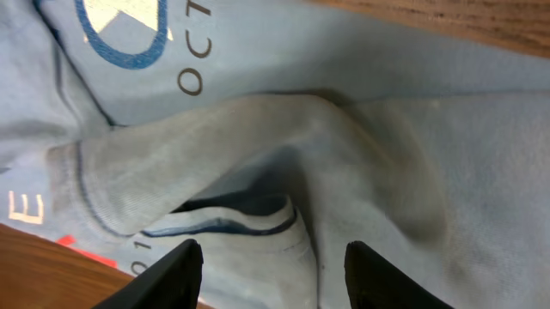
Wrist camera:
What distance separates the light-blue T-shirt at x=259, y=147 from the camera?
Maybe 12.9 cm.
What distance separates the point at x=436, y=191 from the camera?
Maybe 12.7 cm.
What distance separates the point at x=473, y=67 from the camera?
Maybe 11.2 cm.
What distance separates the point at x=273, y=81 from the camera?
Maybe 13.6 cm.
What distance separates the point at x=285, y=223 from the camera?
Maybe 14.2 cm.
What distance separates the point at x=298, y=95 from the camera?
Maybe 13.1 cm.
